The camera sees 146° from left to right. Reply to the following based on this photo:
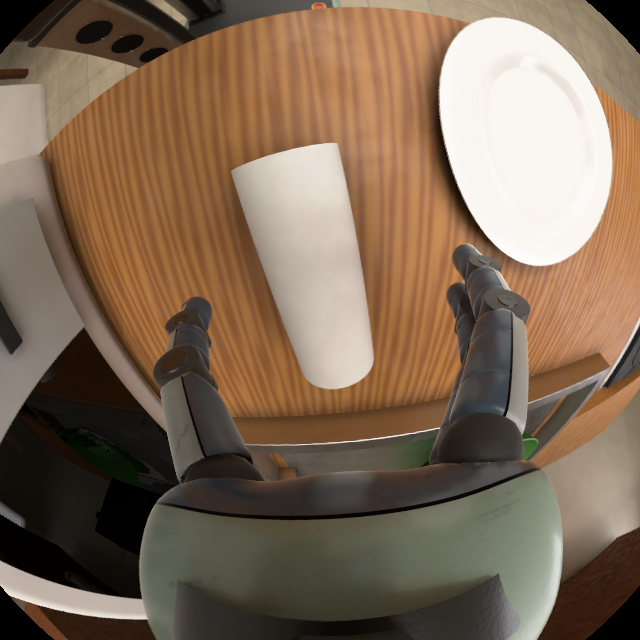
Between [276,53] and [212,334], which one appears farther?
[212,334]

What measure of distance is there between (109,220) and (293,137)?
203 mm

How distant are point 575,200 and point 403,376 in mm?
310

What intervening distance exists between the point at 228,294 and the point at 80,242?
0.684 ft

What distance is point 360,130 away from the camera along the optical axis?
15.1 cm

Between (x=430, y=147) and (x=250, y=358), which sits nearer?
(x=430, y=147)

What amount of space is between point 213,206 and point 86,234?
17.5 cm

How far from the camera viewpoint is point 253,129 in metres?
0.15

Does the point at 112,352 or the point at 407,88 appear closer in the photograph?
the point at 407,88

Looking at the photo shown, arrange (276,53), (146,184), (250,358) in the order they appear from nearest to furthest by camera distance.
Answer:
(276,53) → (146,184) → (250,358)

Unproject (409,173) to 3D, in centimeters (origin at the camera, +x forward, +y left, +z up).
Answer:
(16.9, -7.2, 11.8)

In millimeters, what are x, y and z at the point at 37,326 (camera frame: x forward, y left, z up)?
(128, 270, -6)

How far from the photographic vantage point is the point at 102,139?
0.426 ft

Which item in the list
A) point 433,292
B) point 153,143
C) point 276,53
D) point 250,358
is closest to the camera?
point 276,53

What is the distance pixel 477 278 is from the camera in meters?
0.08

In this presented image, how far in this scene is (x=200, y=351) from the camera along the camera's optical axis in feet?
0.30

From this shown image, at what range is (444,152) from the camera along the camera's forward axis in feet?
0.51

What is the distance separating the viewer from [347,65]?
11.7 cm

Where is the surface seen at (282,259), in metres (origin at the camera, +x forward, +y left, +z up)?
(0.144, 0.022, 0.036)

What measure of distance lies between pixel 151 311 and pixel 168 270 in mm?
65

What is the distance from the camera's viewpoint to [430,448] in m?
0.44

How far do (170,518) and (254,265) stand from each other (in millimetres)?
210

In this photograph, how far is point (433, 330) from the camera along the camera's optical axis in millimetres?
260
